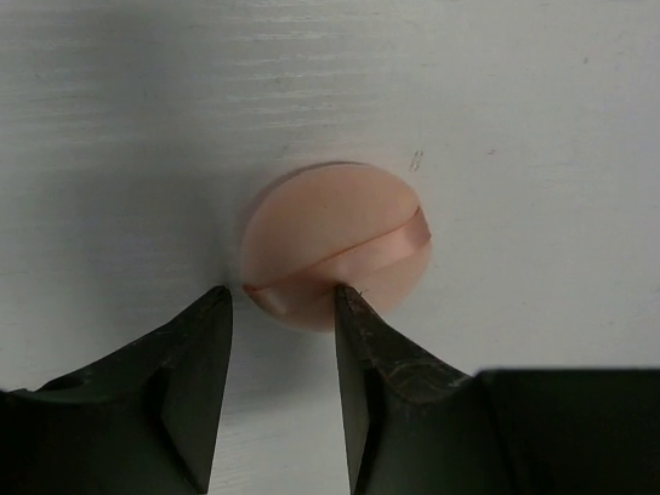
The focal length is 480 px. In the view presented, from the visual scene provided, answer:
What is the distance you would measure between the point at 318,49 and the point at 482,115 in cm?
5.5

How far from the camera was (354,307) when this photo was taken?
120mm

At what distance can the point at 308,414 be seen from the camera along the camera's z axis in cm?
19.2

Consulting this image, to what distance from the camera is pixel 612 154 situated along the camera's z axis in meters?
0.168

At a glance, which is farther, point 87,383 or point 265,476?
point 265,476

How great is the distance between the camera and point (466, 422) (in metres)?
0.041

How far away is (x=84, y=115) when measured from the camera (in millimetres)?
110

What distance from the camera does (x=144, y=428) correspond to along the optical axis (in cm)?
6.6

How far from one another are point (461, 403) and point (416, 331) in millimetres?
147

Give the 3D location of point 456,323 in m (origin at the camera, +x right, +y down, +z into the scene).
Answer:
(0.049, 0.030, 0.189)

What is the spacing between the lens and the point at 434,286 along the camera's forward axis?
175mm

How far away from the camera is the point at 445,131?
0.469 feet

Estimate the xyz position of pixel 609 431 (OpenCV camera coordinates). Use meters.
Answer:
(0.018, 0.012, 0.032)

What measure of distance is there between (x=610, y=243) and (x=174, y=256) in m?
0.165

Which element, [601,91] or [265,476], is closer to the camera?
[601,91]

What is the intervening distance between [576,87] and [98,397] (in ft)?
0.507

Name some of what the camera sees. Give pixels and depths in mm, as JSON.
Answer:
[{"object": "counter", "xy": [527, 92], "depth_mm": 145}, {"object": "pink disc", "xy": [333, 239], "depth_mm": 137}]
